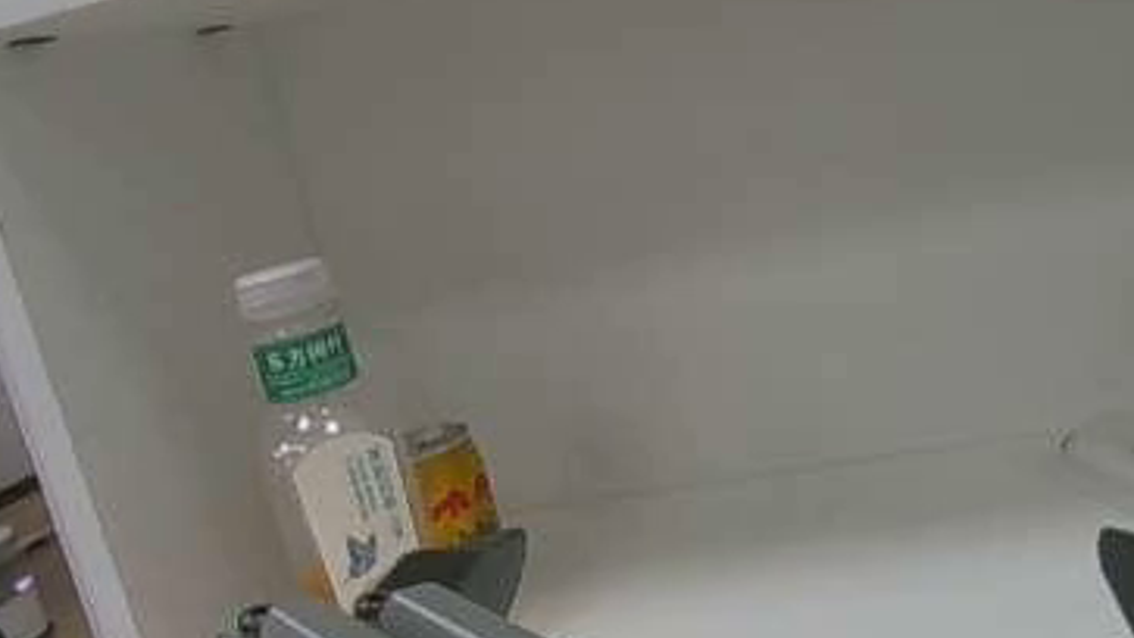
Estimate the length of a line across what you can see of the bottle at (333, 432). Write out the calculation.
Actual size ≈ 4.6 cm
Opposite edges: (262, 450), (372, 423)
Size in pixels = √((372 - 262)² + (450 - 423)²) = 113 px
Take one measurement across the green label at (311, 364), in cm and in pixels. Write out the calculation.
Actual size ≈ 3.8 cm
Opposite edges: (260, 379), (350, 354)
Size in pixels = √((350 - 260)² + (379 - 354)²) = 93 px
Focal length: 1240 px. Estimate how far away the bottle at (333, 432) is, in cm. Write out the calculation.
Depth = focal length · actual size / size in pixels = 1240 · 4.6 / 113 = 50.5 cm
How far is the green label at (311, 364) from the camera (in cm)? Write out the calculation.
Depth = focal length · actual size / size in pixels = 1240 · 3.8 / 93 = 50.7 cm
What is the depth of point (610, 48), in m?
0.681
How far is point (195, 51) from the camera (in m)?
0.654
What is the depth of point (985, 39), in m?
0.646
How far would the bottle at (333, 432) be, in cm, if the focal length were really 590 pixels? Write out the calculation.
Depth = focal length · actual size / size in pixels = 590 · 4.6 / 113 = 24.0 cm
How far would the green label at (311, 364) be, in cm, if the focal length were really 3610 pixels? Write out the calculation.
Depth = focal length · actual size / size in pixels = 3610 · 3.8 / 93 = 147.5 cm
